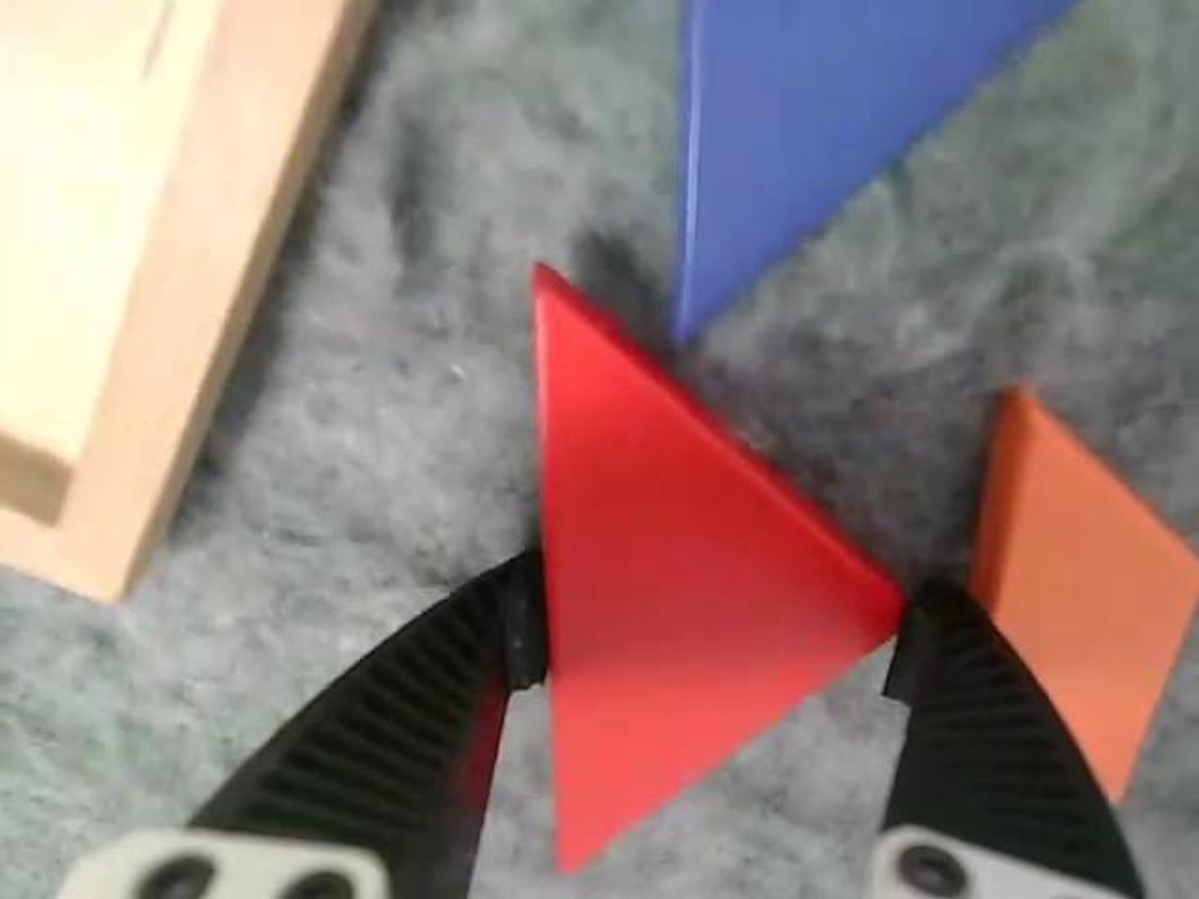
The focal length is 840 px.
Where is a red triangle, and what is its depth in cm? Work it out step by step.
Position in the image: (709, 600)
Edges: (546, 568), (858, 553)
Span in the image = √((858 - 546)² + (568 - 553)²) = 312 px
True span ≈ 3.8 cm
Depth = focal length × true span / span in the image = 840 × 3.8 / 312 = 10.2 cm
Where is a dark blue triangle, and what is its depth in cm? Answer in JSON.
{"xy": [806, 94], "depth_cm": 7.6}
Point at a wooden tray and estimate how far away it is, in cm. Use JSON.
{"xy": [169, 120], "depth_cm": 8.5}
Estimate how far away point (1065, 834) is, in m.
0.077
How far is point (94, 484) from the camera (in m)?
0.100
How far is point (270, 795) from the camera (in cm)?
8.1
